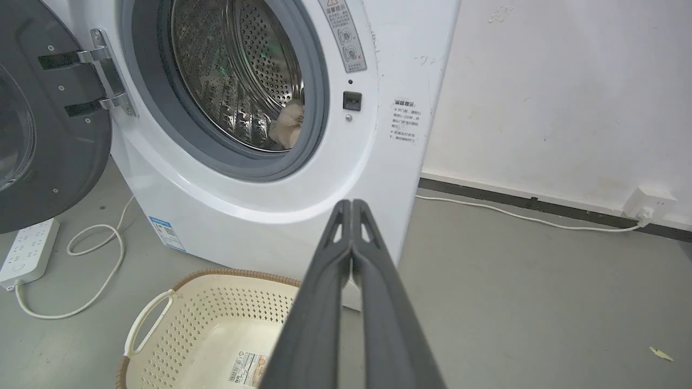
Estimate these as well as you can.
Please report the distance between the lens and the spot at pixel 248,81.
628 millimeters
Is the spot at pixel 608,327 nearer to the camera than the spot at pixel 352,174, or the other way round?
the spot at pixel 352,174
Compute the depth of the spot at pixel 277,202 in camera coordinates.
478 millimeters
